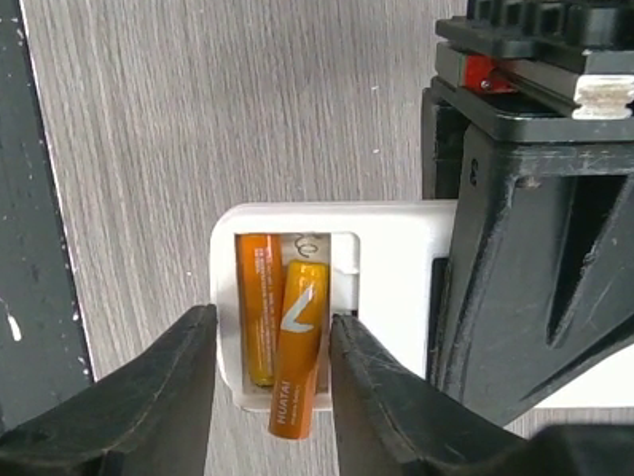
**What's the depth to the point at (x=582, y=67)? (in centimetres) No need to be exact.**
about 10 centimetres

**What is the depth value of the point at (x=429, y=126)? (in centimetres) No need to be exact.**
about 16 centimetres

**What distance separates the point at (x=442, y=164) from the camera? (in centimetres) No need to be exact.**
about 15 centimetres

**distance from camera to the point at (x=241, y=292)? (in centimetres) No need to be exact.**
about 15 centimetres

